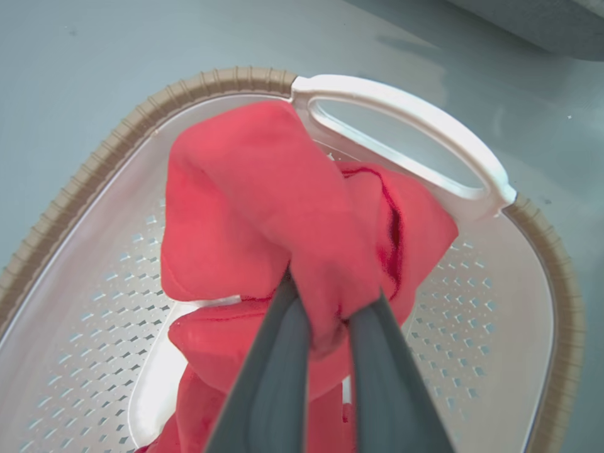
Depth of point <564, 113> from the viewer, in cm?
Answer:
26.3 centimeters
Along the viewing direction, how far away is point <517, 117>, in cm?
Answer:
26.4 centimeters
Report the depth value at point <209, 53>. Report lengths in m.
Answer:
0.303 meters
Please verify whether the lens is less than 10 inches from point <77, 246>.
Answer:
yes
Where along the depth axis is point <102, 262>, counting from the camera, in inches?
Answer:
6.8 inches
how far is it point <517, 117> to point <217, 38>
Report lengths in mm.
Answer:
298 millimeters
